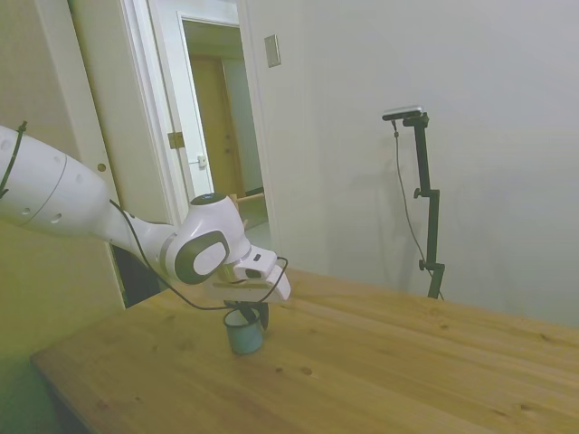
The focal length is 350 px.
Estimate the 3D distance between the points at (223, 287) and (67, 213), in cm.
38.8
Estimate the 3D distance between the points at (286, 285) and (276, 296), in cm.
3.1
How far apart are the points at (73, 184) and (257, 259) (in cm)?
35.9
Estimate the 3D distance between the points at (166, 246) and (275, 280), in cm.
22.0
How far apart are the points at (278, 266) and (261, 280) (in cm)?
4.7
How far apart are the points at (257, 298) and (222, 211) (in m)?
0.220
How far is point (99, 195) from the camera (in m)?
0.483
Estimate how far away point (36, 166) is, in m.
0.415
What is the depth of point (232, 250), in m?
0.686
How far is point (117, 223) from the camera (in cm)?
61.4
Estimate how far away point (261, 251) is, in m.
0.736
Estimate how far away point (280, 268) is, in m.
0.733
